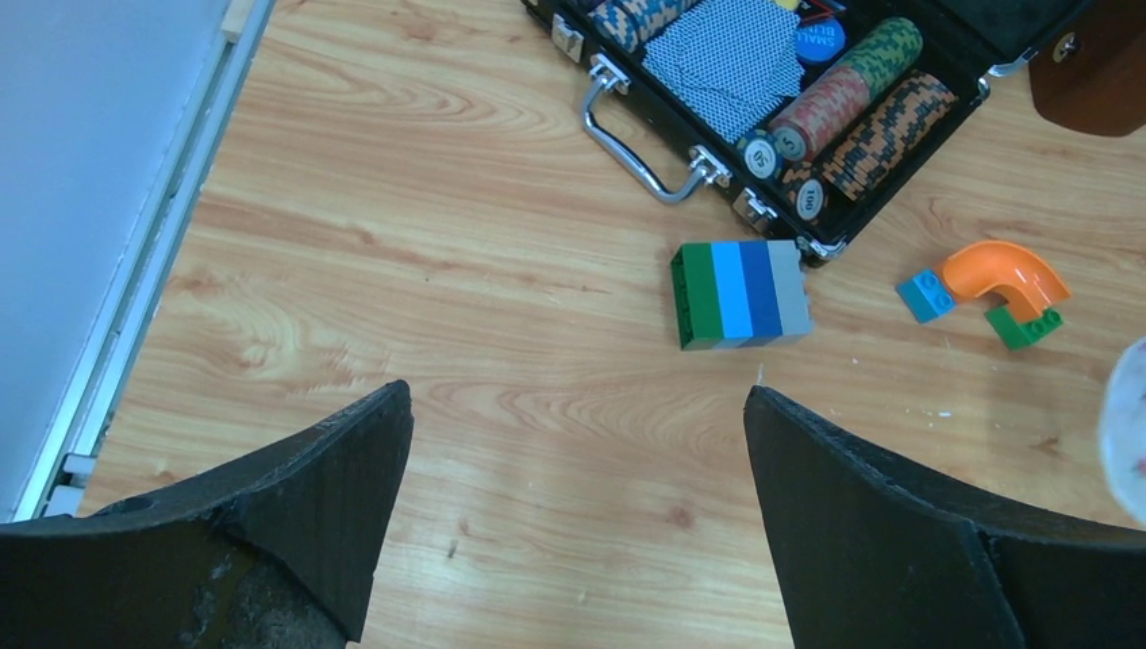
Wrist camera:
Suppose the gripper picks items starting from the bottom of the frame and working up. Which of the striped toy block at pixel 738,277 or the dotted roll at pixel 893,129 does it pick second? The dotted roll
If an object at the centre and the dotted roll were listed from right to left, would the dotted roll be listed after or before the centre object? Before
